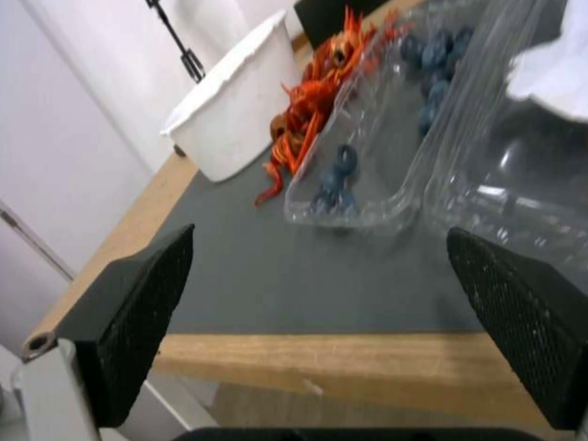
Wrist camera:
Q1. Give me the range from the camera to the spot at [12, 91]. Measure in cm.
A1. 92.7 centimeters

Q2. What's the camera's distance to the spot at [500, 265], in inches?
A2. 3.6 inches

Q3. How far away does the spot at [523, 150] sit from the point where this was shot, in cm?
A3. 17.2 centimeters

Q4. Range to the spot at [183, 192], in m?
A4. 0.553 meters

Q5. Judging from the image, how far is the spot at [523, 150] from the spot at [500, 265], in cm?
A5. 11.3 centimeters

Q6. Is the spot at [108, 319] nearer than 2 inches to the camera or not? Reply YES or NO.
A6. NO

